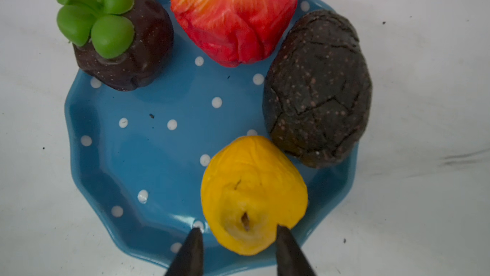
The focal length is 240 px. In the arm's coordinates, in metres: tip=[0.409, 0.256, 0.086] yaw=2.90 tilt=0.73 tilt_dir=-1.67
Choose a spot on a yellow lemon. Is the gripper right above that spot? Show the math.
Yellow lemon: at (254, 196)
Going straight down, the gripper lands at: (243, 236)
Offset right in the image ~ 0.006 m
Offset up in the image ~ 0.016 m
Image right, in the arm's axes = (cos(yaw), sin(yaw)) = (cos(2.90), sin(2.90)) = (-0.971, 0.239)
Image up, in the arm's axes = (-sin(yaw), cos(yaw)) = (-0.239, -0.971)
Move = offset right * image right + offset up * image up = 0.006 * (-0.971, 0.239) + 0.016 * (-0.239, -0.971) = (-0.010, -0.014) m
Target = tip + move = (0.409, 0.256) + (-0.010, -0.014) = (0.399, 0.242) m
Length of the move = sqrt((-0.010)**2 + (-0.014)**2) = 0.017 m
Lined up (within 0.02 m)? 0.017 < 0.02, so yes
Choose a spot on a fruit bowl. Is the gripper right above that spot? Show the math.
Fruit bowl: at (146, 136)
Going straight down, the gripper lands at: (243, 236)
Offset right in the image ~ -0.074 m
Offset up in the image ~ 0.049 m
Image right, in the arm's axes = (cos(yaw), sin(yaw)) = (cos(2.90), sin(2.90)) = (-0.971, 0.239)
Image up, in the arm's axes = (-sin(yaw), cos(yaw)) = (-0.239, -0.971)
Move = offset right * image right + offset up * image up = -0.074 * (-0.971, 0.239) + 0.049 * (-0.239, -0.971) = (0.060, -0.065) m
Target = tip + move = (0.409, 0.256) + (0.060, -0.065) = (0.469, 0.191) m
Length of the move = sqrt(0.060**2 + (-0.065)**2) = 0.088 m
Lined up (within 0.02 m)? 0.088 >= 0.02, so no
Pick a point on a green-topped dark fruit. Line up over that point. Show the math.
Green-topped dark fruit: at (113, 20)
Going straight down, the gripper lands at: (243, 236)
Offset right in the image ~ -0.067 m
Offset up in the image ~ 0.096 m
Image right, in the arm's axes = (cos(yaw), sin(yaw)) = (cos(2.90), sin(2.90)) = (-0.971, 0.239)
Image up, in the arm's axes = (-sin(yaw), cos(yaw)) = (-0.239, -0.971)
Move = offset right * image right + offset up * image up = -0.067 * (-0.971, 0.239) + 0.096 * (-0.239, -0.971) = (0.042, -0.109) m
Target = tip + move = (0.409, 0.256) + (0.042, -0.109) = (0.451, 0.147) m
Length of the move = sqrt(0.042**2 + (-0.109)**2) = 0.117 m
Lined up before the move (within 0.02 m)? 0.117 >= 0.02, so no
